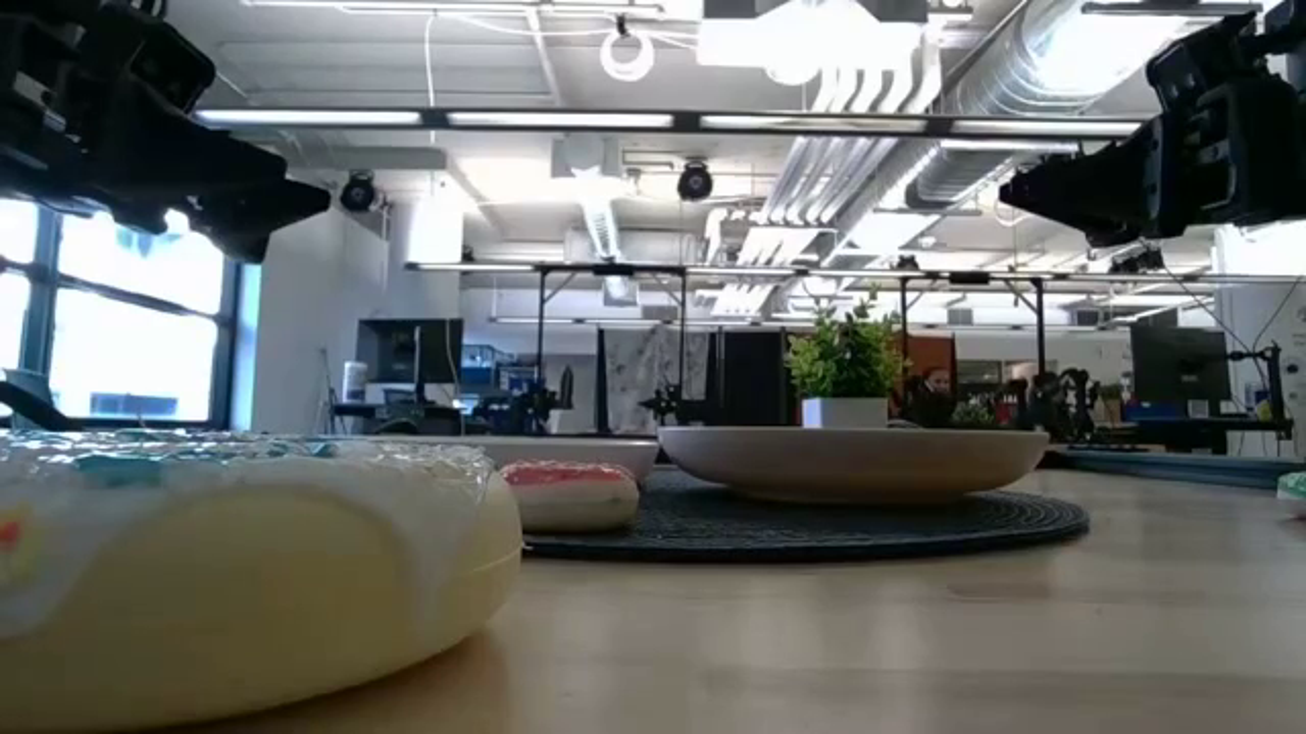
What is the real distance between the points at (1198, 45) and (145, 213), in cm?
59.6
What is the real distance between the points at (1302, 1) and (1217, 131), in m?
0.104
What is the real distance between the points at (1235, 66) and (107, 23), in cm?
59.5
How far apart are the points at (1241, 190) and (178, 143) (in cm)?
51.1
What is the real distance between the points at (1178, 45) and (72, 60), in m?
0.570
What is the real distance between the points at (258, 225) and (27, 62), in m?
0.116
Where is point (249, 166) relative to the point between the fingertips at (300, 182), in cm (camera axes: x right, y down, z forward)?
-1.1, -0.1, -2.7
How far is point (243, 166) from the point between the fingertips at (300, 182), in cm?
3.1
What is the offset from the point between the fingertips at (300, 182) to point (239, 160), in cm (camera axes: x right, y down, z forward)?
-1.6, -0.3, -2.8
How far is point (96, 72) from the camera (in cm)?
34.4
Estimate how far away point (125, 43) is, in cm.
34.5
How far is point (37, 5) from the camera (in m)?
0.361
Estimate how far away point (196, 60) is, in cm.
38.5
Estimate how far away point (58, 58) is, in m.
0.305
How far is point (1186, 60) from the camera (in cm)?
38.0
